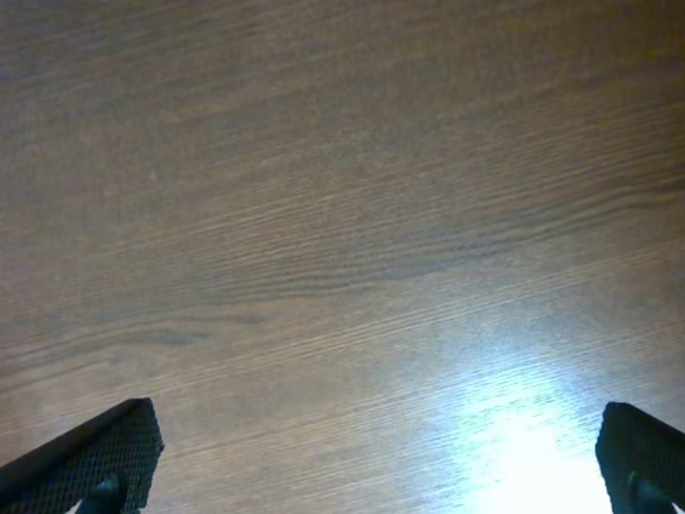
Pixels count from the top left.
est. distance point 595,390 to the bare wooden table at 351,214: 20.9 cm
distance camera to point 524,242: 29.9 cm
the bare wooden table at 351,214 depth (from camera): 29.9 cm
